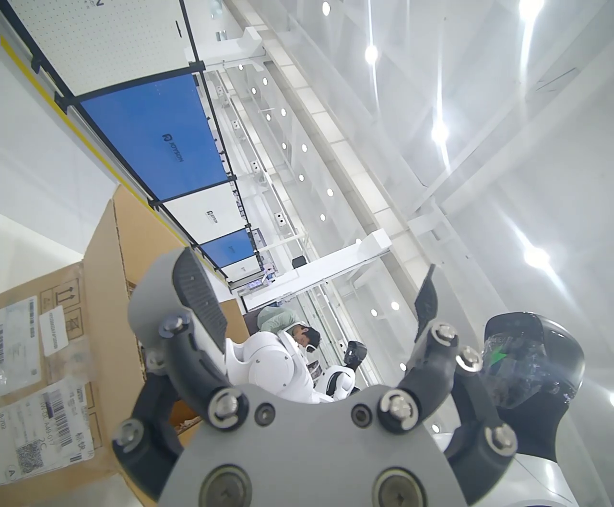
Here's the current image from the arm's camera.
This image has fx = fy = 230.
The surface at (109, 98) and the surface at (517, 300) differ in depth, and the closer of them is the surface at (109, 98).
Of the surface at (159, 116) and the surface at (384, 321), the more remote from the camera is the surface at (384, 321).
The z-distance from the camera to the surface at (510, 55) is 3.13 metres.
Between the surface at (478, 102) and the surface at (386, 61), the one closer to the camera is the surface at (478, 102).
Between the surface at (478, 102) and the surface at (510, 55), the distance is 0.82 metres.
